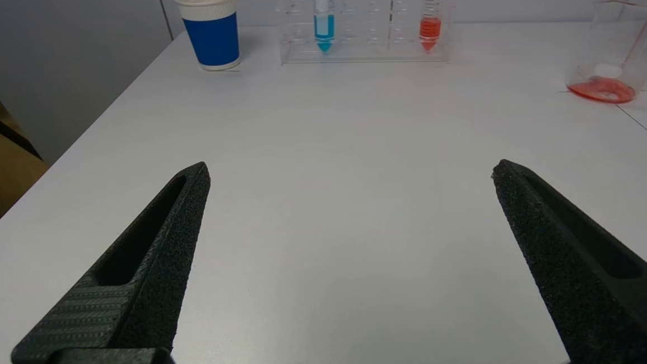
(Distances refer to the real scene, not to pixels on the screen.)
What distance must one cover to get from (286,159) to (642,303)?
1.003 feet

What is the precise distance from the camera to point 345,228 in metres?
0.285

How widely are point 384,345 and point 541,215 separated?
0.152 metres

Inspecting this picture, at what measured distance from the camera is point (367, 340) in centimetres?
21.8

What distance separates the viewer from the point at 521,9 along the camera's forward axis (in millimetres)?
621

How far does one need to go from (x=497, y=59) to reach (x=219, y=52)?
0.396 m

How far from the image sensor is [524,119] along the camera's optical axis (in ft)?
1.308

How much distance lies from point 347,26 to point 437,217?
0.363 metres

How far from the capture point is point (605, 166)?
13.15 inches

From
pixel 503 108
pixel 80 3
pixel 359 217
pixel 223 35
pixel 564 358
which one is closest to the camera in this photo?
pixel 564 358

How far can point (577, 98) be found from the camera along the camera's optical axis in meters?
0.431

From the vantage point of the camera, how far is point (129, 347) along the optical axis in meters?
0.068

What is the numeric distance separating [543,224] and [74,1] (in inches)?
33.62

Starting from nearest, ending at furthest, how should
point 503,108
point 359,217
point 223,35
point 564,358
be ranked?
point 564,358
point 359,217
point 503,108
point 223,35

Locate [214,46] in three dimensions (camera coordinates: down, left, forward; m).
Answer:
(-0.183, 0.146, 0.487)

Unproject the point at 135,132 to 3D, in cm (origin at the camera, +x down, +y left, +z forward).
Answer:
(-5.5, 20.8, 40.2)

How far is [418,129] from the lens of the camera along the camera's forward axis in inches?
15.26

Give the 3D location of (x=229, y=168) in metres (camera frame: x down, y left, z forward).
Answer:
(-0.013, 0.090, 0.349)

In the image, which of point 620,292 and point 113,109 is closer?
point 620,292

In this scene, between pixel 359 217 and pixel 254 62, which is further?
pixel 254 62

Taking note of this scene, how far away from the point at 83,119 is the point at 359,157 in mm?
805

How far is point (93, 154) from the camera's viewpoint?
37.5 centimetres

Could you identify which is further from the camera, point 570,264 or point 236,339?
point 236,339
